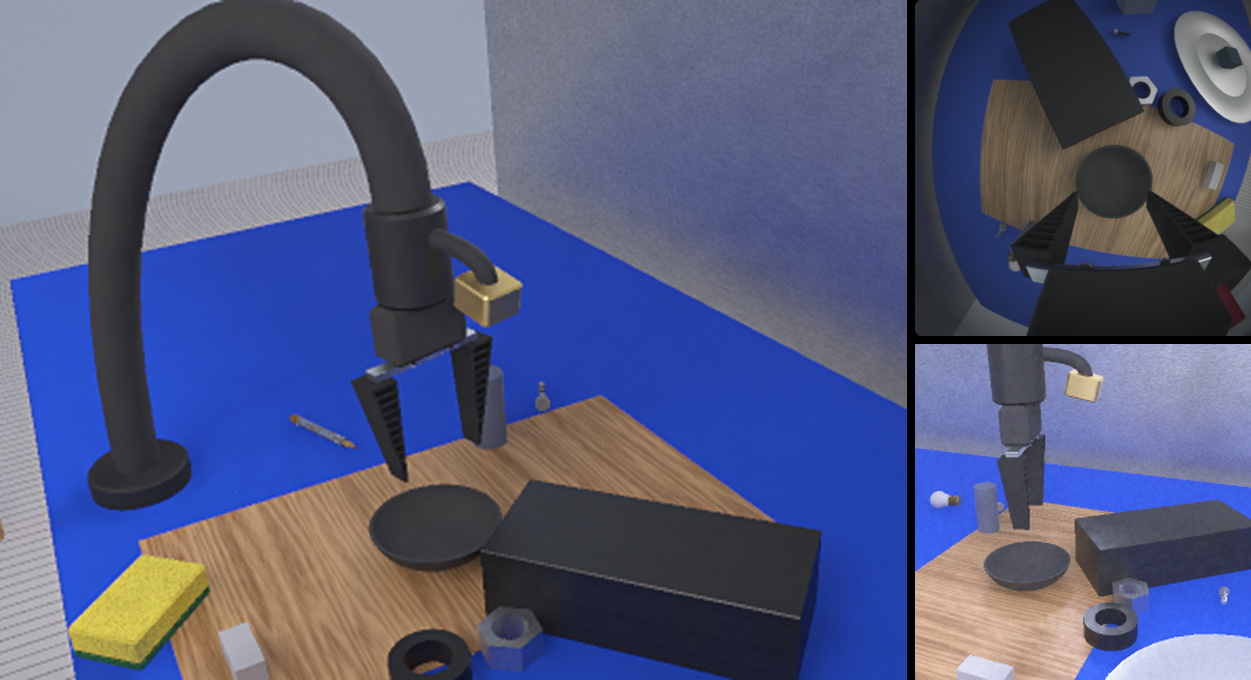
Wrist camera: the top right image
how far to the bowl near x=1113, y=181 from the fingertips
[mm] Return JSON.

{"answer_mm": 79}

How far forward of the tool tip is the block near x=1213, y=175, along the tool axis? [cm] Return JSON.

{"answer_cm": 6.4}

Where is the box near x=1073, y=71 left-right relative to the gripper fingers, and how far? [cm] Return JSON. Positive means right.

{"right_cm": -4.1}

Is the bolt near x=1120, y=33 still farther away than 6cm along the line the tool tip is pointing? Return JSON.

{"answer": true}

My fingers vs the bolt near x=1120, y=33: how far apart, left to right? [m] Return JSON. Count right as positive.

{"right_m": 0.018}

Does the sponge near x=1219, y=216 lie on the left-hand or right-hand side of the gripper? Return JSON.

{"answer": "right"}

